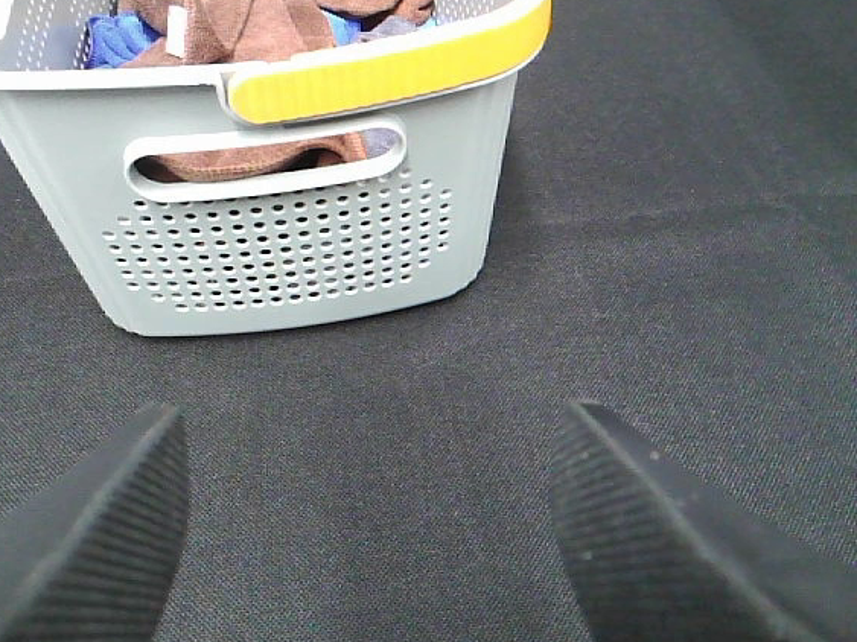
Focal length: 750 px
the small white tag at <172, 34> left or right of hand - Left.
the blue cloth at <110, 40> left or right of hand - Left.
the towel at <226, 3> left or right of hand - Left.
